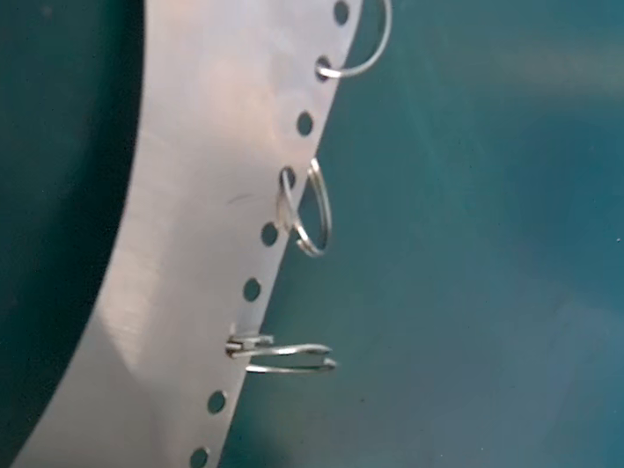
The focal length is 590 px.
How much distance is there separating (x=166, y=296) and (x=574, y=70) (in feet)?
0.546

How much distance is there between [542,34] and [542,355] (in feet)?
0.447

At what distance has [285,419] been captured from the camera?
14.5cm

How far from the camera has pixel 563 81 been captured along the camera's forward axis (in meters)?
0.208

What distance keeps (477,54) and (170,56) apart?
0.098 meters

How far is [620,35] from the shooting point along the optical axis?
0.230 metres

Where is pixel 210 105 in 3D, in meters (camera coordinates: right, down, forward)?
(-0.018, -0.020, 0.103)

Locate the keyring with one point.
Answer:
[292, 217]

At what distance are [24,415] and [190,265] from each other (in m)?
0.037

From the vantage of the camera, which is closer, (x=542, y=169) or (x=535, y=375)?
(x=542, y=169)

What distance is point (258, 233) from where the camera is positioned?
0.388 ft

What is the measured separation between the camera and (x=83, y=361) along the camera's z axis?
0.096 metres

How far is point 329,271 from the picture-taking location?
0.143 m

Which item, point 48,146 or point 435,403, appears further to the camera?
point 435,403

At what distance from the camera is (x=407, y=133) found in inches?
5.95

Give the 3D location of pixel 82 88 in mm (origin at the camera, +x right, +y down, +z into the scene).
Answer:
(-35, -20, 88)

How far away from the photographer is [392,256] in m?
0.161

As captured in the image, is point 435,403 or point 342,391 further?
point 435,403
